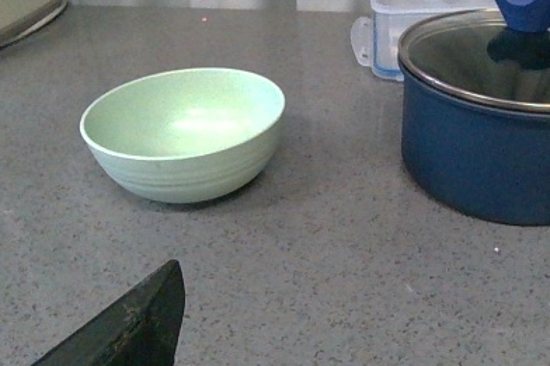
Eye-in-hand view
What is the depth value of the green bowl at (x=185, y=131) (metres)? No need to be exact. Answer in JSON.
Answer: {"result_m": 0.43}
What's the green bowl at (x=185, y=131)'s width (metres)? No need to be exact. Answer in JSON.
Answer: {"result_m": 0.12}
